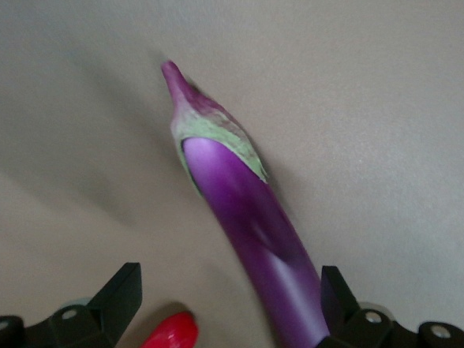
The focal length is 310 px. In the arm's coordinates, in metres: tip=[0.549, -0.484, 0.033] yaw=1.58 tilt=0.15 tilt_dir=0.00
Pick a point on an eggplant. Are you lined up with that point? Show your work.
Eggplant: at (257, 226)
Where the gripper would land: (234, 253)
Gap right in the image ≈ 0.014 m
Gap up in the image ≈ 0.024 m
Image right, in the arm's axes = (cos(yaw), sin(yaw)) = (cos(1.58), sin(1.58)) = (-0.009, 1.000)
Image up, in the arm's axes = (-sin(yaw), cos(yaw)) = (-1.000, -0.009)
Move = gap right × image right + gap up × image up = 0.014 × (-0.009, 1.000) + 0.024 × (-1.000, -0.009) = (-0.024, 0.014) m
Target = tip + move = (0.549, -0.484) + (-0.024, 0.014) = (0.525, -0.470) m
Distance to move = √((-0.024)² + 0.014²) = 0.028 m
Lined up (within 0.02 m)? 0.028 ≥ 0.02, so no
